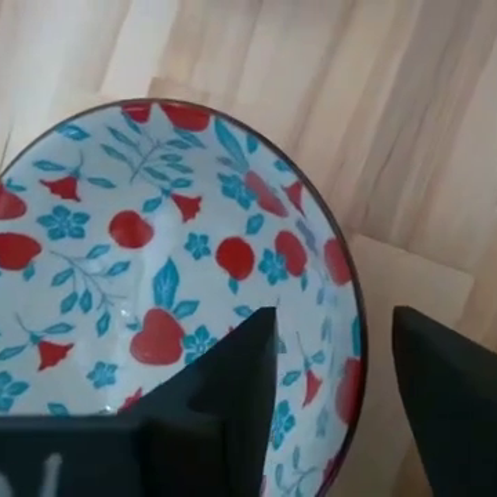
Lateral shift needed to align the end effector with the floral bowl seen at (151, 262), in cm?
left by 6.0cm

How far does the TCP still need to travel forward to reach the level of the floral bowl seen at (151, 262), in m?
0.044m

